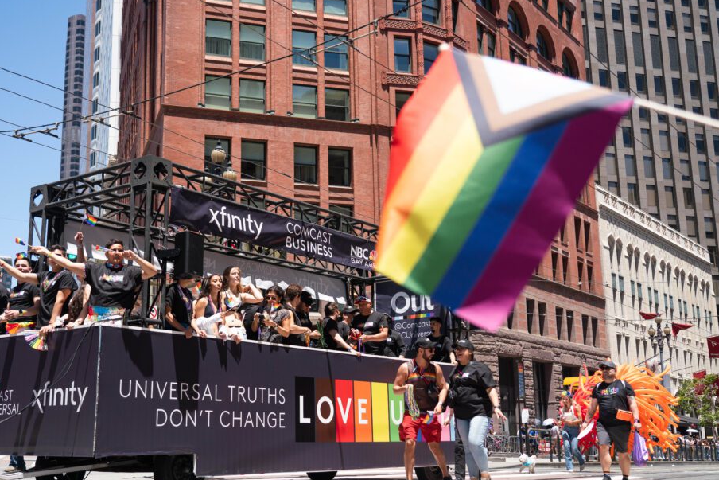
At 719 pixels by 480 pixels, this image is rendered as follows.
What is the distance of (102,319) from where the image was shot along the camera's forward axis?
412 inches

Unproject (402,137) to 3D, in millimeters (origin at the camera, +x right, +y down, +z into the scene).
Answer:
(237, -572, 4552)

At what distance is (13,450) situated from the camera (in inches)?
394

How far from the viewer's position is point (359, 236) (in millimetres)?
18491

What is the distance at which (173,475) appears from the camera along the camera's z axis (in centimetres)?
1008

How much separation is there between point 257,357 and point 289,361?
0.61 metres

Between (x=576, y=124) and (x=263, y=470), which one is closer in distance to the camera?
(x=576, y=124)

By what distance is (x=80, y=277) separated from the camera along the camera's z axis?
10.2 metres

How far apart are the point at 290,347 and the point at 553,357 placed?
38.4m

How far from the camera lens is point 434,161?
4.33m

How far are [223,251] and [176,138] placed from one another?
2129cm

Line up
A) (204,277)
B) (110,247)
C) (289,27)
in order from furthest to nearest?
(289,27) → (204,277) → (110,247)

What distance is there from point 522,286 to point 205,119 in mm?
34218

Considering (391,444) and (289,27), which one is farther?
(289,27)

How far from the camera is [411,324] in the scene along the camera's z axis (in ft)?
58.4

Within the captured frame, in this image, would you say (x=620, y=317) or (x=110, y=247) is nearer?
(x=110, y=247)

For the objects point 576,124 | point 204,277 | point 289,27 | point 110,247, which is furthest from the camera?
point 289,27

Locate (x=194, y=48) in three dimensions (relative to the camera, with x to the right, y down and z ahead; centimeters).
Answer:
(-756, -878, 3725)

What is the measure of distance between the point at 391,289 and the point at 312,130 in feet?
70.3

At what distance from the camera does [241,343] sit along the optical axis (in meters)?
11.0

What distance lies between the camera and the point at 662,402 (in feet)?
51.5

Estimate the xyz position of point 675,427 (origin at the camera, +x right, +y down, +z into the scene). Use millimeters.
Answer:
(6583, 3894, 17080)

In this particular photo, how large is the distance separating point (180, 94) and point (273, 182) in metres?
5.75
